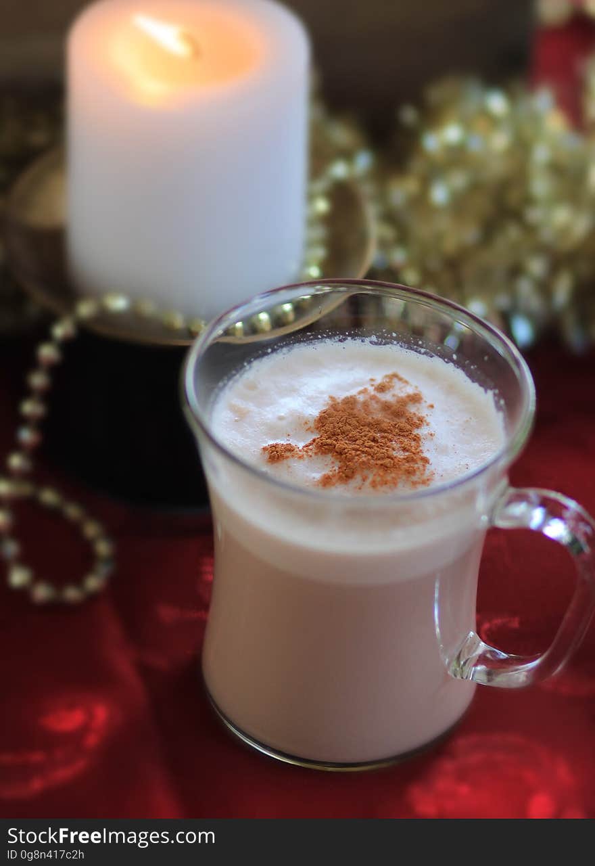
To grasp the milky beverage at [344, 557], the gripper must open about 6 cm.
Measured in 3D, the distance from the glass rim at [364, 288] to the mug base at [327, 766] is 12 cm.
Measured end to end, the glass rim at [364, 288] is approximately 8 cm.
